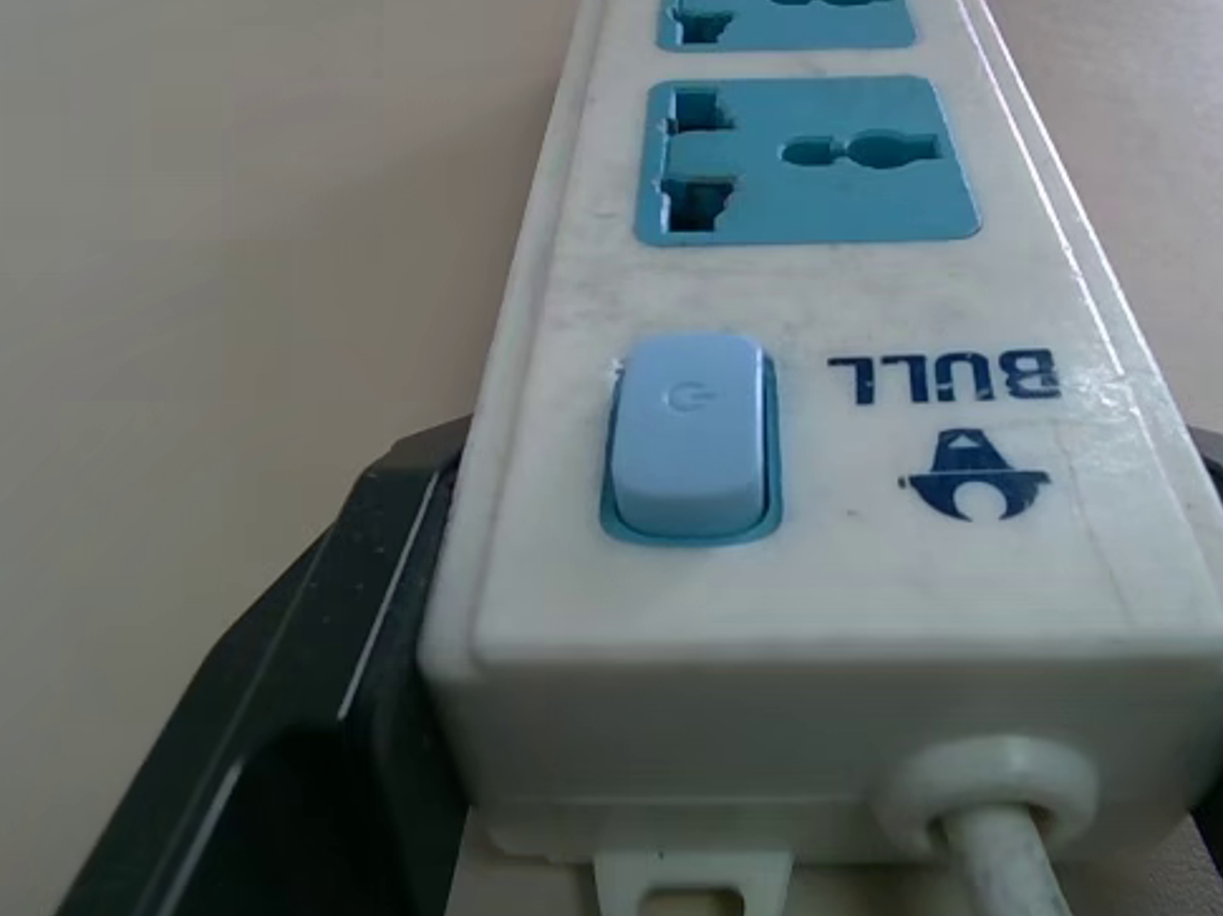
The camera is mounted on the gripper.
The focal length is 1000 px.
* **the pale blue switch at pixel (x=692, y=397) breadth:** 0.011 meters
* **the pale blue switch at pixel (x=692, y=397) to the power strip at pixel (x=843, y=551) straight line:** 0.016 meters
